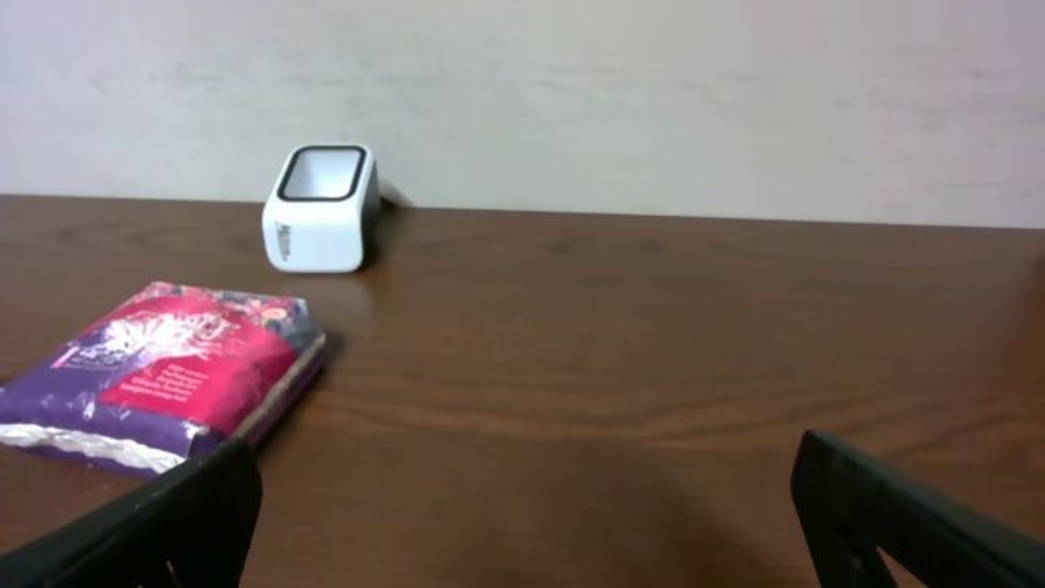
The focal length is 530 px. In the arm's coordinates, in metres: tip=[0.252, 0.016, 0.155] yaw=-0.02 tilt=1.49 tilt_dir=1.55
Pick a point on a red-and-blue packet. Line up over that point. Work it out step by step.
Red-and-blue packet: at (183, 374)
Spot straight below the gripper: below the image
Offset right in the image ≈ -0.176 m
Offset up in the image ≈ 0.152 m
Image right, in the arm's axes = (cos(yaw), sin(yaw)) = (cos(-0.02), sin(-0.02)) = (1.000, -0.020)
Image up, in the arm's axes = (-sin(yaw), cos(yaw)) = (0.020, 1.000)
Move = offset right × image right + offset up × image up = -0.176 × (1.000, -0.020) + 0.152 × (0.020, 1.000) = (-0.173, 0.156) m
New position = tip + move = (0.252, 0.016) + (-0.173, 0.156) = (0.079, 0.172) m
Length of the move = √((-0.173)² + 0.156²) = 0.233 m
Lined up to begin with (within 0.02 m)? 0.233 ≥ 0.02, so no
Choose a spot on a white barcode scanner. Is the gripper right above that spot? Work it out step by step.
White barcode scanner: at (324, 198)
Spot straight below the gripper: below the image
Offset right in the image ≈ -0.174 m
Offset up in the image ≈ 0.379 m
Image right, in the arm's axes = (cos(yaw), sin(yaw)) = (cos(-0.02), sin(-0.02)) = (1.000, -0.020)
Image up, in the arm's axes = (-sin(yaw), cos(yaw)) = (0.020, 1.000)
Move = offset right × image right + offset up × image up = -0.174 × (1.000, -0.020) + 0.379 × (0.020, 1.000) = (-0.166, 0.382) m
New position = tip + move = (0.252, 0.016) + (-0.166, 0.382) = (0.086, 0.398) m
Length of the move = √((-0.166)² + 0.382²) = 0.417 m
Lined up (within 0.02 m)? 0.417 ≥ 0.02, so no
